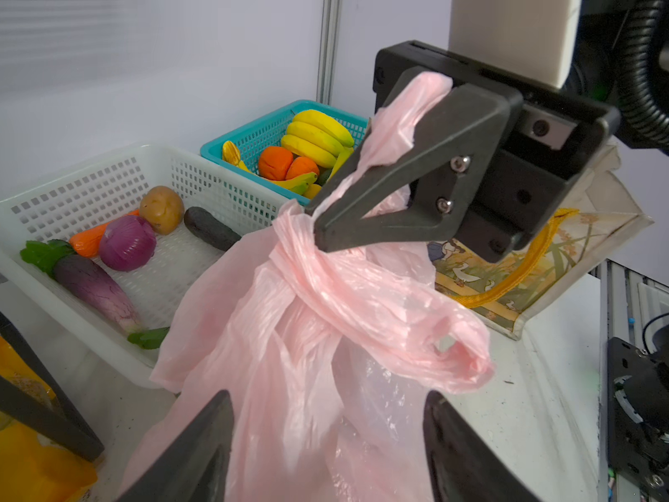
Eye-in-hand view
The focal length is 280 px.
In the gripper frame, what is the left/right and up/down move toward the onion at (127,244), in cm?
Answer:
The gripper should go 26.5 cm left and 7.8 cm down.
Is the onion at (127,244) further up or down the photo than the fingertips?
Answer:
The onion at (127,244) is further up in the photo.
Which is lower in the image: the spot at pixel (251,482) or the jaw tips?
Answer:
The spot at pixel (251,482) is lower in the image.
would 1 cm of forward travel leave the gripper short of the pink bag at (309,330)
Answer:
yes
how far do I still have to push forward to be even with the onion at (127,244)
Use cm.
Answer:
The onion at (127,244): 27.8 cm.
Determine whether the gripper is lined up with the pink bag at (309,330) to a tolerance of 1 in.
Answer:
yes
